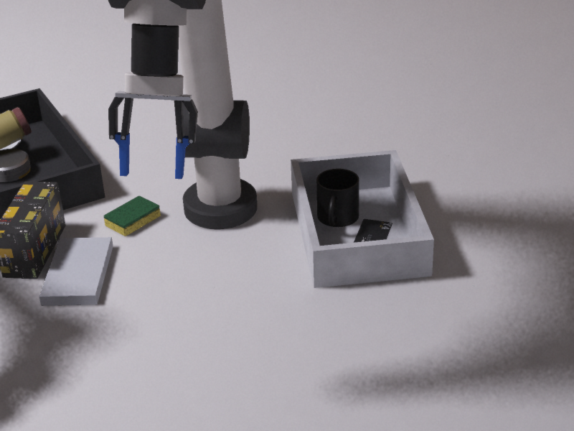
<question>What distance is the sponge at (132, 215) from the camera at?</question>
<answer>1.84 m.</answer>
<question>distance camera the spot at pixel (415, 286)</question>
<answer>1.68 m.</answer>
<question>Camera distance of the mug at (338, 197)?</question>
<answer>1.79 m.</answer>
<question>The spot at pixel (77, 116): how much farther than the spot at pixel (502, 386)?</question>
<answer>0.76 m.</answer>
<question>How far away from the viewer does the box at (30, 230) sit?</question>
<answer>1.69 m.</answer>
